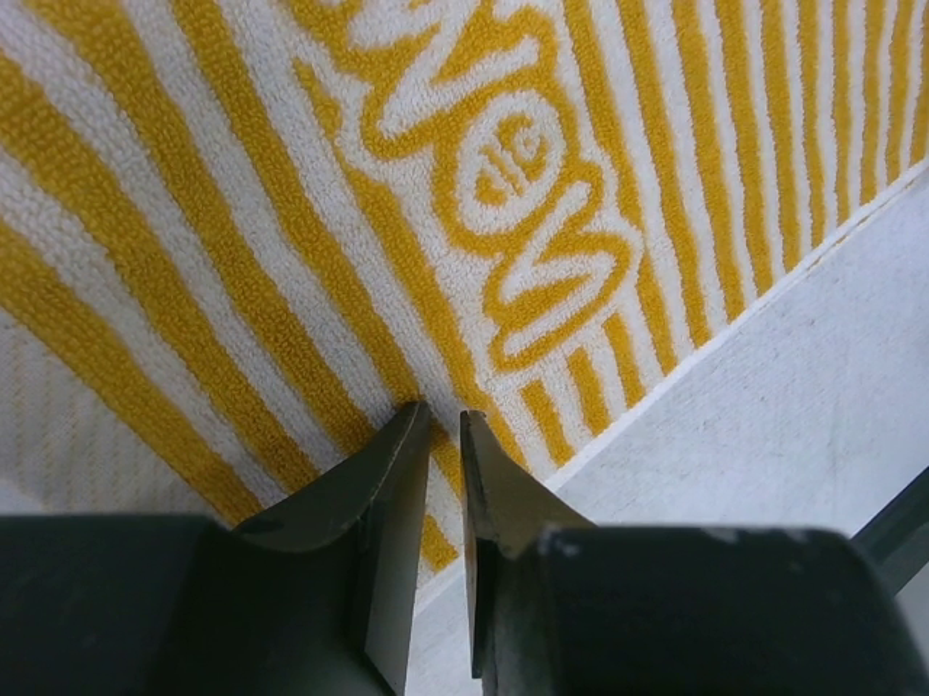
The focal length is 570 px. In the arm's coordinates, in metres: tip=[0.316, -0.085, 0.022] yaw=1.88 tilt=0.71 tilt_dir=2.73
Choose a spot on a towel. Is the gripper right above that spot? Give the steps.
Towel: pixel (292, 218)
Where the gripper would land: (441, 418)
Error right in the picture ≈ -0.033 m
Error up in the picture ≈ 0.054 m
Picture right, in the arm's axes = (cos(yaw), sin(yaw)) = (cos(1.88), sin(1.88)) = (-0.304, 0.953)
Picture up, in the arm's axes = (-sin(yaw), cos(yaw)) = (-0.953, -0.304)
Move = error right × picture right + error up × picture up = -0.033 × (-0.304, 0.953) + 0.054 × (-0.953, -0.304) = (-0.041, -0.048) m
Target = tip + move = (0.316, -0.085) + (-0.041, -0.048) = (0.275, -0.133) m
Length of the move = √((-0.041)² + (-0.048)²) = 0.063 m
Lined up (within 0.02 m)? 0.063 ≥ 0.02, so no
